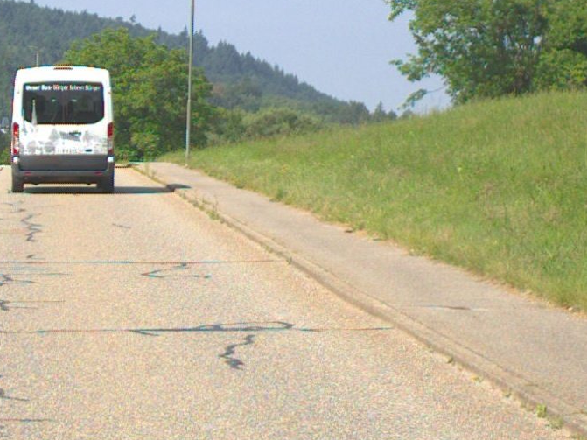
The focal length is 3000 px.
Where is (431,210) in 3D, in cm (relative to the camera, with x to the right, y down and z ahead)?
(165, -12, 3617)

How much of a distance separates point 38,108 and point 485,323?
35397 millimetres

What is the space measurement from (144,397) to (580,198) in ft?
47.4

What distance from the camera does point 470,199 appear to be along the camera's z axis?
3653 cm

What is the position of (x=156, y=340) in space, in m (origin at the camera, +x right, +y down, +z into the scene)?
(-0.96, 0.83, 20.92)

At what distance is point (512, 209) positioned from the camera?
33.7 metres

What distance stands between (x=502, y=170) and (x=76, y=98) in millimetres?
20208

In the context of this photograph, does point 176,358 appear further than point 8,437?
Yes

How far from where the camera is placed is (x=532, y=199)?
1323 inches

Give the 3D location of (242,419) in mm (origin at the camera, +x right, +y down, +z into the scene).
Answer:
(-263, 1035, 15687)

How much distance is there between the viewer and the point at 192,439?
1471 cm

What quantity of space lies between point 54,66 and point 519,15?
25.8 meters

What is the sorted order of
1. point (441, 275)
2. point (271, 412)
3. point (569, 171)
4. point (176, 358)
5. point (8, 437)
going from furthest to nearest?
point (569, 171) > point (441, 275) > point (176, 358) > point (271, 412) > point (8, 437)

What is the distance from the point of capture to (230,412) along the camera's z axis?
1601 centimetres

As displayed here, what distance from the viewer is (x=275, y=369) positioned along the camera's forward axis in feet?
61.9

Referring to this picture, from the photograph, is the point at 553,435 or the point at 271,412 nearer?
the point at 553,435

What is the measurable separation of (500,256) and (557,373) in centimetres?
1066

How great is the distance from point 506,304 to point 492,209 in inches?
391

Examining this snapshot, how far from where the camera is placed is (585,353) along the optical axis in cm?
1938

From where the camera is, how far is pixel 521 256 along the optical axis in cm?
2789

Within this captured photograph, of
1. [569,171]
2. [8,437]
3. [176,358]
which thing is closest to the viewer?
[8,437]

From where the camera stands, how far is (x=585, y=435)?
15.0m

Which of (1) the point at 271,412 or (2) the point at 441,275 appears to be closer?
(1) the point at 271,412
